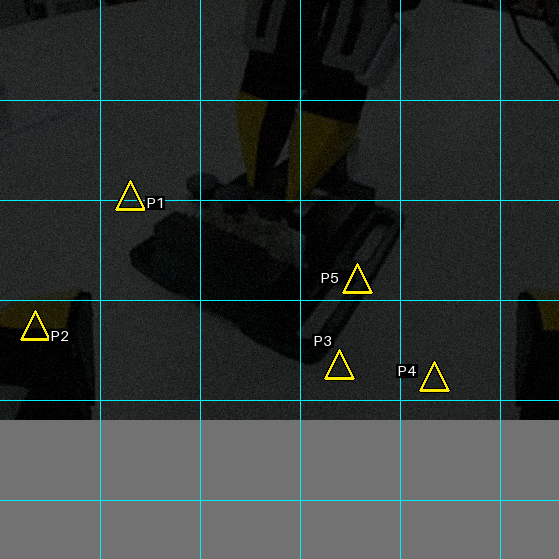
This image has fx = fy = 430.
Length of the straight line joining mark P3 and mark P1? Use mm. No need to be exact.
207 mm.
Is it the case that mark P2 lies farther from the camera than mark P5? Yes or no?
No.
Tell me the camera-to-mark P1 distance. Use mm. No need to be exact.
329 mm.
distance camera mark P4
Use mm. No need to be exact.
206 mm.
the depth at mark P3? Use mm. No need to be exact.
214 mm.
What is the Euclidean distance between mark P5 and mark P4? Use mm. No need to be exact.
78 mm.
